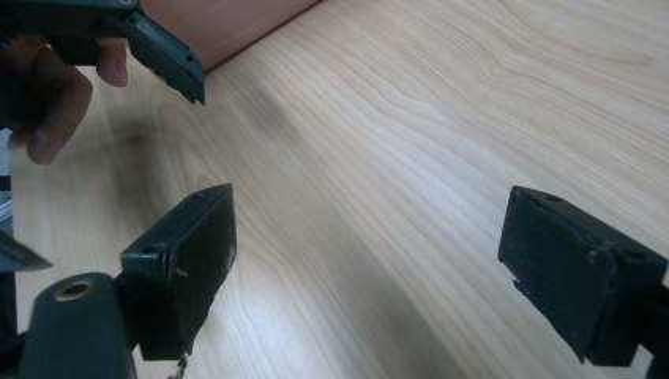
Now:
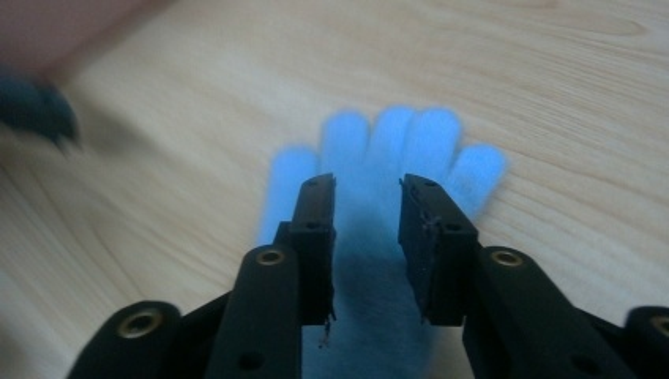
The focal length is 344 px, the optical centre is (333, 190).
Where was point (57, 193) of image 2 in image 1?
[187, 153]
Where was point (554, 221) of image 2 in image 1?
hidden
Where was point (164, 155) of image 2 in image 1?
[256, 141]
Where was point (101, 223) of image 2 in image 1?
[206, 180]
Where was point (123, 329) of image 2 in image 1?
on the gripper
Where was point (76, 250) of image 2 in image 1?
[187, 194]
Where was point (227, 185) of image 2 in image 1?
[290, 174]
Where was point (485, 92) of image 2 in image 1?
[528, 142]
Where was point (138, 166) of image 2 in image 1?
[237, 146]
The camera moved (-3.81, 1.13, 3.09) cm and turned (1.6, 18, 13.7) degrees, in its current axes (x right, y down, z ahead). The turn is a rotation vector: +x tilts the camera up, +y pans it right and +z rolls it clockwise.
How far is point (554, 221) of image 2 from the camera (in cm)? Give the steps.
In image 1: hidden, so can't triangulate
Depth by eye ≈ 12.7 cm
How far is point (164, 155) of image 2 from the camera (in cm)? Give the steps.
In image 1: (256, 141)
Lens distortion: small
With the camera's turn undone = (256, 141) rotated by (-1.6, -18, -13.7) degrees = (121, 181)
Parallax in x = 121 - 164 = -43 px
Pixels from centre = 121 - 333 = -212 px
Depth = (focal length · move right - pixels from centre · move ahead) / parallax = (344 · (-3.81) - (-212) · 3.09) / (-43) = (-1310.64 - (-655.08)) / (-43) = -655.56 / (-43) = 15.2 cm
